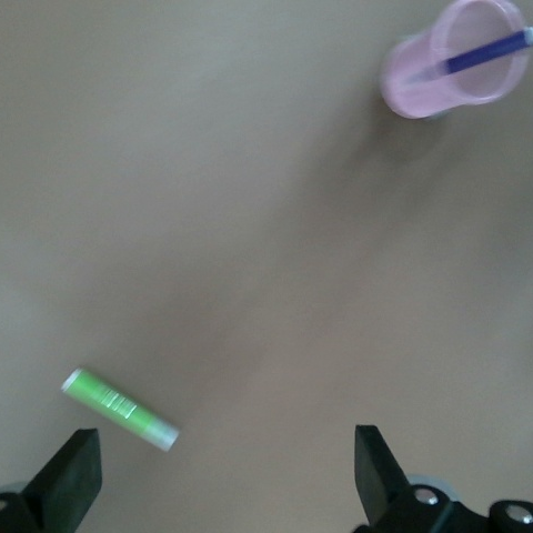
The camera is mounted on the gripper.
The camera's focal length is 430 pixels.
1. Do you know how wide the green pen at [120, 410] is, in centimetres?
3.2 centimetres
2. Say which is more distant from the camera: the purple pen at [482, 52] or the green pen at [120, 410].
the green pen
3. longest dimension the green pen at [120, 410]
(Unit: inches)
5.2 inches
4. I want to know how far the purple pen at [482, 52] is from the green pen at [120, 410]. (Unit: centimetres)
49.3 centimetres
